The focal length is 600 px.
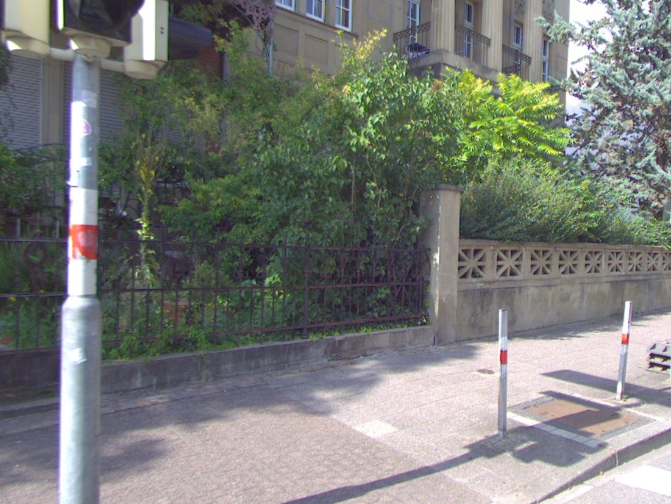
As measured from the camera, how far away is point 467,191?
979 centimetres

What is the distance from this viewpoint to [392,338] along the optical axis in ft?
24.0

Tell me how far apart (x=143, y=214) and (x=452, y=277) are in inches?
185

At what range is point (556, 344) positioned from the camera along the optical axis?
26.3 ft

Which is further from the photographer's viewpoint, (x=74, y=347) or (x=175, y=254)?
(x=175, y=254)

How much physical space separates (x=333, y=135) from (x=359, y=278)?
5.87 feet

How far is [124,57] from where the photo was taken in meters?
2.87

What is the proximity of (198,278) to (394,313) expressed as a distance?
233 centimetres

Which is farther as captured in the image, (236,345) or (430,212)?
(430,212)

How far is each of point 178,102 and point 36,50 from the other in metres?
5.92

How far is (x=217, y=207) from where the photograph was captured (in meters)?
8.11

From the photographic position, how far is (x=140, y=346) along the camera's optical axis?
5.62m

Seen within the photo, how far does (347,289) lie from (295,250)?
0.90m

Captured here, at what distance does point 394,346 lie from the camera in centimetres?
740

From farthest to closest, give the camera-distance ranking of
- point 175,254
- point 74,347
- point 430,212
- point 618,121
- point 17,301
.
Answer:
1. point 618,121
2. point 175,254
3. point 430,212
4. point 17,301
5. point 74,347

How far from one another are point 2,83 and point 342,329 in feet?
23.5

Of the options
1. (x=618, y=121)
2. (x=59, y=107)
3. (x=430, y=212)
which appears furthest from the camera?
(x=618, y=121)

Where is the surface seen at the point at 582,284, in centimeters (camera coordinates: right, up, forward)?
(438, -54, 1033)

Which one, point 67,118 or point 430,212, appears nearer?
point 430,212

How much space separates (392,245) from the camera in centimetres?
778

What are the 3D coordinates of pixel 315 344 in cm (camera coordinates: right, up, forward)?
(-20, -96, 658)

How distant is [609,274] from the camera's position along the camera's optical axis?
36.2ft

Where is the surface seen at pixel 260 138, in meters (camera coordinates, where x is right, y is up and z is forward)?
(-0.99, 1.48, 8.38)
